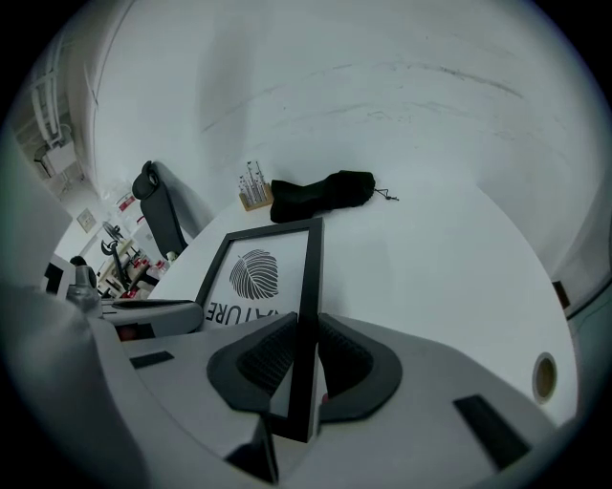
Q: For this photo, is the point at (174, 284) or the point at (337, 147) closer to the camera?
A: The point at (174, 284) is in front.
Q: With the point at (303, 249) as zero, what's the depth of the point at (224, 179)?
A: By about 38.5 cm.
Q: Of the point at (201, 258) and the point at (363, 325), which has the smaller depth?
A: Closer: the point at (363, 325)
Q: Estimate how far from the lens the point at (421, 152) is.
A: It's about 29.0 cm away.
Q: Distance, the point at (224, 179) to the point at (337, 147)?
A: About 46.2 cm.
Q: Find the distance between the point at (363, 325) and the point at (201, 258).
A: It's about 40.2 cm.
